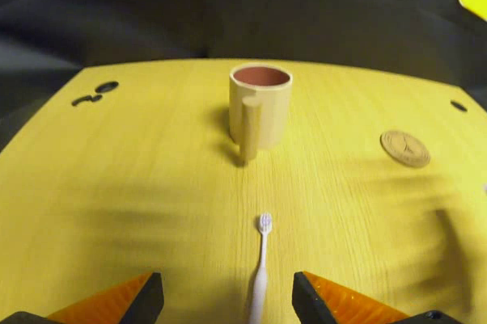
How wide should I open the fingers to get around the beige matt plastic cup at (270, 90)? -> 7.0 centimetres
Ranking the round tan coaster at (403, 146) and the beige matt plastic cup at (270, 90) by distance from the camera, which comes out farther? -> the round tan coaster
